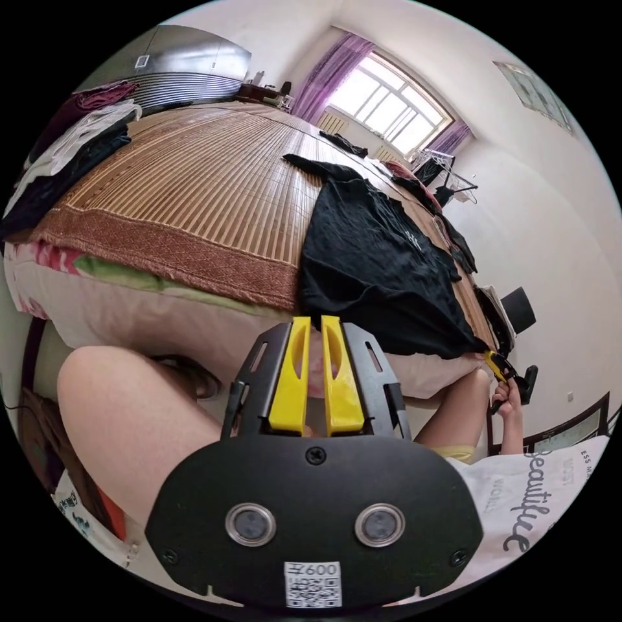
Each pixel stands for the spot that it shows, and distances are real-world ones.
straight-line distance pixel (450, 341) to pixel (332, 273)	472 millimeters.
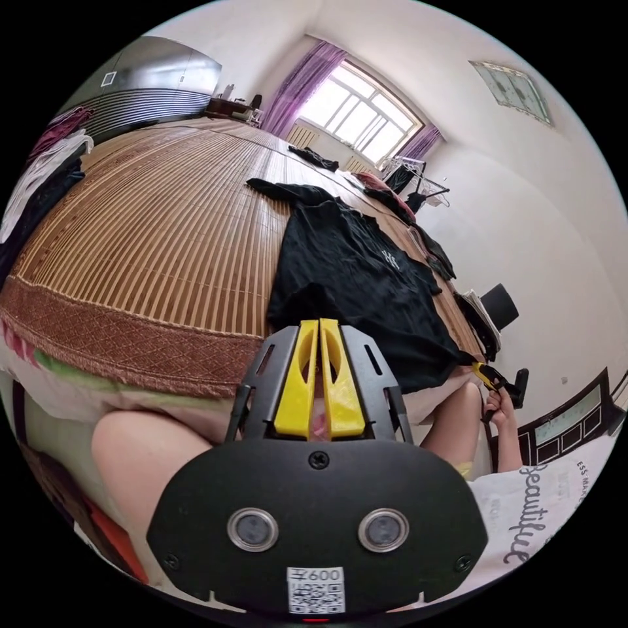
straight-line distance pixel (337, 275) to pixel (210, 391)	355 millimeters.
